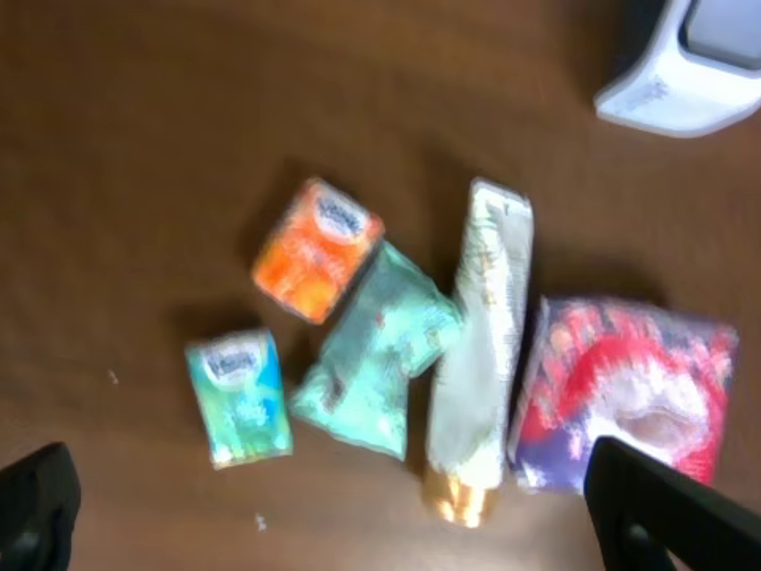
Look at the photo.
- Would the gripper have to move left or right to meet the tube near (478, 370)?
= right
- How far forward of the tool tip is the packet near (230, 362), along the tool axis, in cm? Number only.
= 18.9
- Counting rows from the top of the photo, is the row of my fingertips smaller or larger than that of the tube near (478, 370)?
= larger
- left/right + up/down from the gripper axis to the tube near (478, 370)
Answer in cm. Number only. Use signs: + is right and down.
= [9.1, 12.0]
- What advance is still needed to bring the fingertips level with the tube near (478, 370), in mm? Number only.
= 200
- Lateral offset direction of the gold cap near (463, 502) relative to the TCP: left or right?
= right
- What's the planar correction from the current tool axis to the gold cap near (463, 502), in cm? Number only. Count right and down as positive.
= [8.3, 20.0]
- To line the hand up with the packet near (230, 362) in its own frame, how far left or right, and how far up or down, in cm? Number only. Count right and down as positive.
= [-6.3, 10.6]
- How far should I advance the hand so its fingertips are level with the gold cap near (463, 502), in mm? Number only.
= 167
